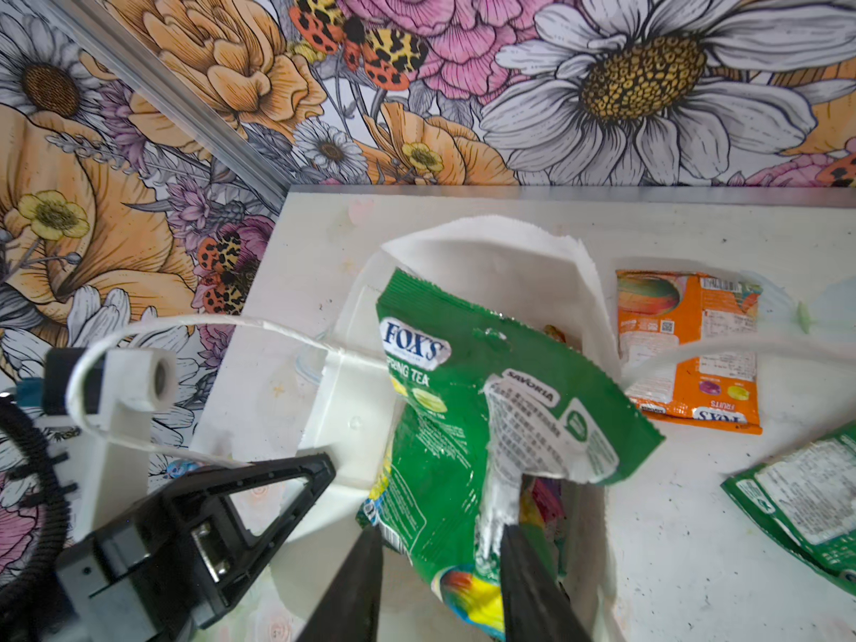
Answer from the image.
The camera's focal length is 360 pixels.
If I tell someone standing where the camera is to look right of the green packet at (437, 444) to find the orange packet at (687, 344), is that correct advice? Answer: yes
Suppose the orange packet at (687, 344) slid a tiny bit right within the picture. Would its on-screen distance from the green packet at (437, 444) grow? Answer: yes
